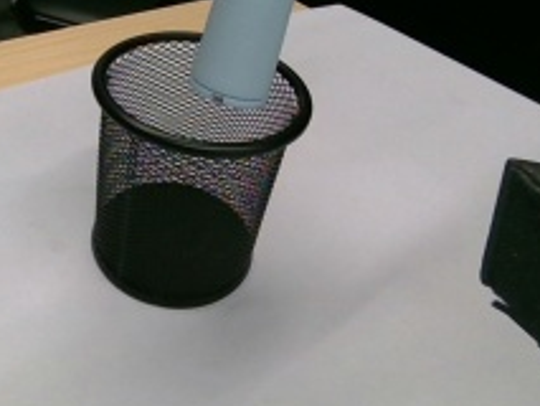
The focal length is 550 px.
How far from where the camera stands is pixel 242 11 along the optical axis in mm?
182

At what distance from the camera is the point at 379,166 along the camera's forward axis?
38.5 centimetres

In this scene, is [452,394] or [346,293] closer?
[452,394]

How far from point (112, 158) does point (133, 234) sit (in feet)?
0.119

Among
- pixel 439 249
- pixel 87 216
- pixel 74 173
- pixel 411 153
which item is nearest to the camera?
pixel 87 216

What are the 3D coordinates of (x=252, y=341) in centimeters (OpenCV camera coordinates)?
(-0.9, 6.3, 25.7)

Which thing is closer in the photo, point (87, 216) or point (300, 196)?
point (87, 216)

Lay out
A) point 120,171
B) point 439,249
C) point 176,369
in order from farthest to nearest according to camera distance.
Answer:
point 439,249 > point 176,369 > point 120,171

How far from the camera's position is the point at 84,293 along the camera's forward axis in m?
0.251

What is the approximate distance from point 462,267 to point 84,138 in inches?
9.22

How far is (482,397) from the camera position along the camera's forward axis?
0.269m

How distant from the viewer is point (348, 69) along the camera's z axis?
48.1 centimetres

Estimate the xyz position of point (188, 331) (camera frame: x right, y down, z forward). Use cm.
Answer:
(-3.8, 5.8, 25.1)

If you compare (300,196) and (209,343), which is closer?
(209,343)

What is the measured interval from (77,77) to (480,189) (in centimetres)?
28.8

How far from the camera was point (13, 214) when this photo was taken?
0.898 feet

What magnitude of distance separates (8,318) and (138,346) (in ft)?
0.192

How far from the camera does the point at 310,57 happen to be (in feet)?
1.578

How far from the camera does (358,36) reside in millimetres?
537

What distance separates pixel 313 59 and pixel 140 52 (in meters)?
0.262

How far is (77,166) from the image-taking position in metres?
0.312

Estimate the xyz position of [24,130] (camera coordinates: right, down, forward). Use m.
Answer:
(-0.153, -0.045, 0.323)

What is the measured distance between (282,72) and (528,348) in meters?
0.184
